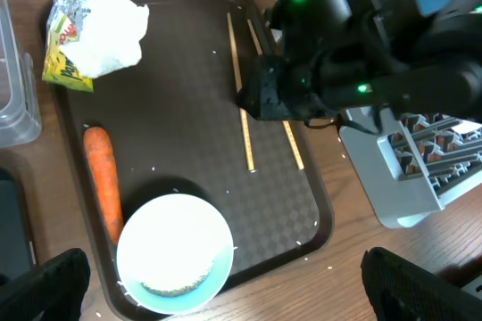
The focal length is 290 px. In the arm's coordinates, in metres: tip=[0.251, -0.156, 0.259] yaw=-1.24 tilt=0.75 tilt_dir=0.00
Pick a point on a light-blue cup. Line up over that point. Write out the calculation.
Light-blue cup: pixel (178, 304)
Going straight down, the gripper lands at: (160, 242)
Gap right in the image: about 0.020 m
Gap up in the image: about -0.062 m
Image right, in the arm's axes = (cos(yaw), sin(yaw)) = (cos(-1.24), sin(-1.24)) = (0.325, -0.946)
Image up, in the arm's axes = (-sin(yaw), cos(yaw)) = (0.946, 0.325)
Move = gap right * image right + gap up * image up = 0.020 * (0.325, -0.946) + (-0.062) * (0.946, 0.325) = (-0.052, -0.039) m
Goal = tip + move = (0.251, -0.156) + (-0.052, -0.039) = (0.199, -0.195) m
Distance to move = sqrt((-0.052)^2 + (-0.039)^2) = 0.065 m
Lined up already (within 0.02 m)? 0.065 >= 0.02, so no
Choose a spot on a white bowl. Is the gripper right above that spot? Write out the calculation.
White bowl: pixel (178, 223)
Going straight down, the gripper lands at: (160, 242)
Gap right in the image: about 0.018 m
Gap up in the image: about 0.021 m
Image right, in the arm's axes = (cos(yaw), sin(yaw)) = (cos(-1.24), sin(-1.24)) = (0.325, -0.946)
Image up, in the arm's axes = (-sin(yaw), cos(yaw)) = (0.946, 0.325)
Move = gap right * image right + gap up * image up = 0.018 * (0.325, -0.946) + 0.021 * (0.946, 0.325) = (0.026, -0.010) m
Goal = tip + move = (0.251, -0.156) + (0.026, -0.010) = (0.277, -0.166) m
Distance to move = sqrt(0.026^2 + (-0.010)^2) = 0.028 m
Lined up (within 0.02 m)? 0.028 >= 0.02, so no
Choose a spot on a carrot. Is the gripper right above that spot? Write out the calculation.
Carrot: pixel (98, 150)
Going straight down, the gripper lands at: (160, 242)
Gap right in the image: about -0.074 m
Gap up in the image: about 0.097 m
Image right, in the arm's axes = (cos(yaw), sin(yaw)) = (cos(-1.24), sin(-1.24)) = (0.325, -0.946)
Image up, in the arm's axes = (-sin(yaw), cos(yaw)) = (0.946, 0.325)
Move = gap right * image right + gap up * image up = -0.074 * (0.325, -0.946) + 0.097 * (0.946, 0.325) = (0.068, 0.102) m
Goal = tip + move = (0.251, -0.156) + (0.068, 0.102) = (0.319, -0.054) m
Distance to move = sqrt(0.068^2 + 0.102^2) = 0.123 m
Lined up (within 0.02 m)? 0.123 >= 0.02, so no
